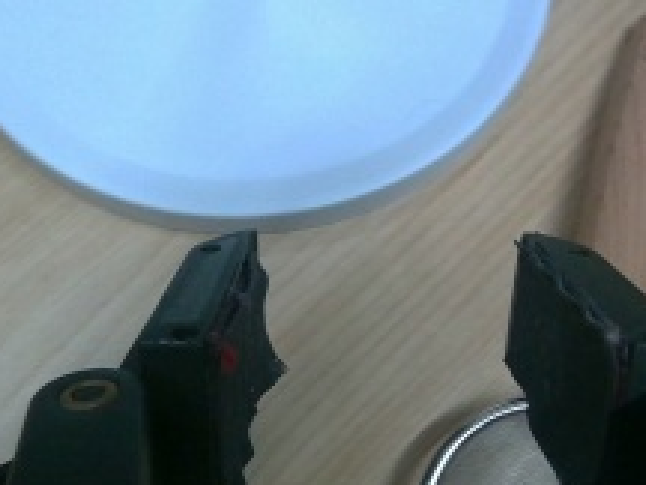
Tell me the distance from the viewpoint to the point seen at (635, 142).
~19.1 cm
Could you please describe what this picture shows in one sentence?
Two dark, worn gripper jaws are held open above a light wood-grain surface, with a large pale-blue round object at the top, part of a round metal-rimmed object at the bottom, and a wooden piece at the right edge.
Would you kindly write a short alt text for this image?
Open black gripper jaws over a wooden surface, near a pale round object.
